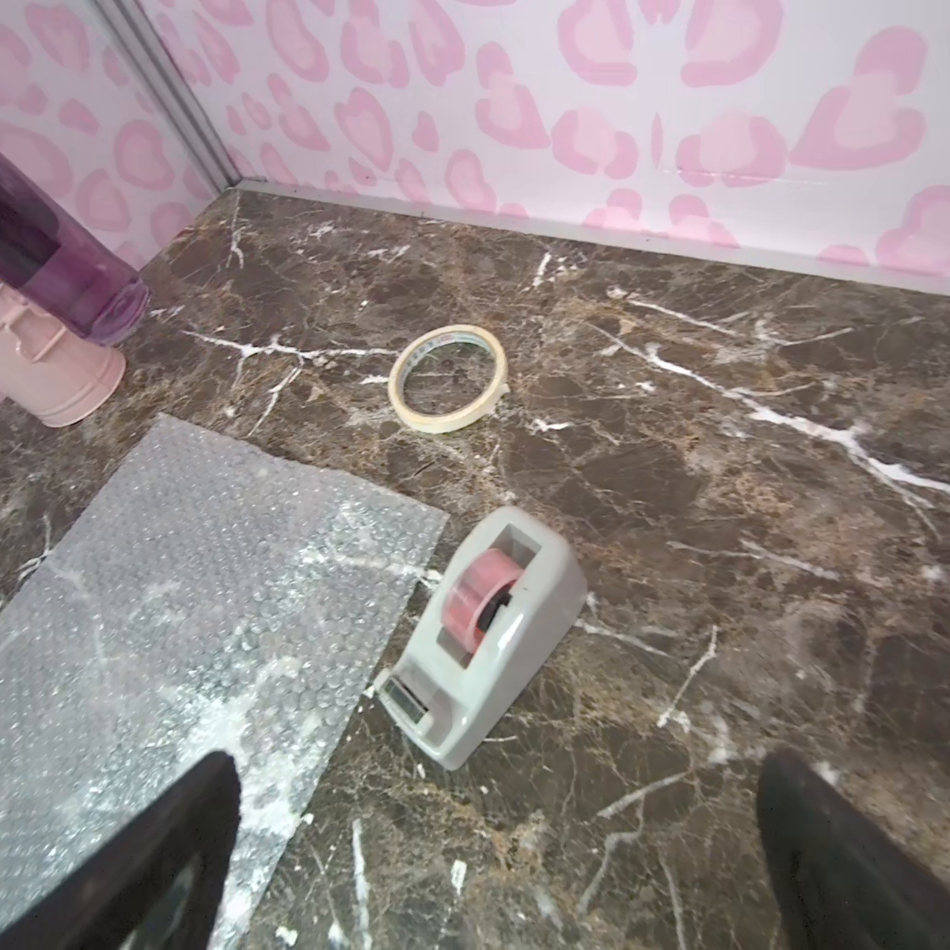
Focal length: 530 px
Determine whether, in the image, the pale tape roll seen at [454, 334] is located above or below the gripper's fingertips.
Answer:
Above
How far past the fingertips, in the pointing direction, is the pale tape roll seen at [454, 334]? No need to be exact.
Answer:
36 cm
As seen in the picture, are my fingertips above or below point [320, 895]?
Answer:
Above
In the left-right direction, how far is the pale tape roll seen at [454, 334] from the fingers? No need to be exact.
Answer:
Left by 3 cm
